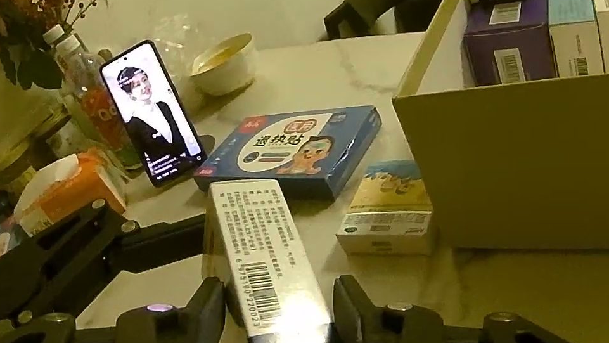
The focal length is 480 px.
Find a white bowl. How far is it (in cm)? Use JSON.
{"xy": [224, 70], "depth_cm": 65.4}
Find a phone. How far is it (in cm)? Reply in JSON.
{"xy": [153, 116], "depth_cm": 53.8}
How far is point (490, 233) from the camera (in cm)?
26.3
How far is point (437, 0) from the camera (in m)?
1.197
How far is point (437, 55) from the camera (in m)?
0.288
